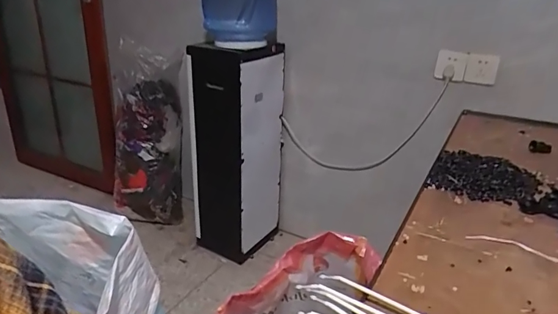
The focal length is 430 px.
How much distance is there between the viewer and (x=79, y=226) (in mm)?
680

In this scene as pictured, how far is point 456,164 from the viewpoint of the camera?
0.959 metres

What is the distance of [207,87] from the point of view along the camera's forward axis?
1.336 m

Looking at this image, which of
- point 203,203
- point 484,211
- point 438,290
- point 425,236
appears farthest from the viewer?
point 203,203

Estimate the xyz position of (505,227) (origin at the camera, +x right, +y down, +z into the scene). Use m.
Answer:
(0.394, 0.122, 0.745)

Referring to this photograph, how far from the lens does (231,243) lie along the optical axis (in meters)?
1.638

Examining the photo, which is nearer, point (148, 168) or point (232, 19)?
point (232, 19)

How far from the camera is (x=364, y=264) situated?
2.607 ft

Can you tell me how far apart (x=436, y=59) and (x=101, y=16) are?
123.6 cm

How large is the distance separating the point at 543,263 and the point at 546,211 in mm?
160

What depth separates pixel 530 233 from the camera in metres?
0.735

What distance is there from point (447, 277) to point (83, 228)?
0.556 m

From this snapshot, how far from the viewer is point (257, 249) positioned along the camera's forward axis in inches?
67.91

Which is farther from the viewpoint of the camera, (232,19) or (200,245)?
(200,245)

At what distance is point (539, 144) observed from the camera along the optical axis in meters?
1.089

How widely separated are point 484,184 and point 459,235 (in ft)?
0.707

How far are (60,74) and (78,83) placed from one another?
11.4 centimetres

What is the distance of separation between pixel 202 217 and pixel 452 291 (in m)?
1.169

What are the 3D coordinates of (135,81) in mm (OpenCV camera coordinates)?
(-538, -283, 1611)

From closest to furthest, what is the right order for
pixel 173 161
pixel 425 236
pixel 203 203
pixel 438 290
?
pixel 438 290, pixel 425 236, pixel 203 203, pixel 173 161

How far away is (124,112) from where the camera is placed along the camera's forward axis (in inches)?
66.20

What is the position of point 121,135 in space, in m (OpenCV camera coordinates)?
(-0.622, -0.086, 1.697)
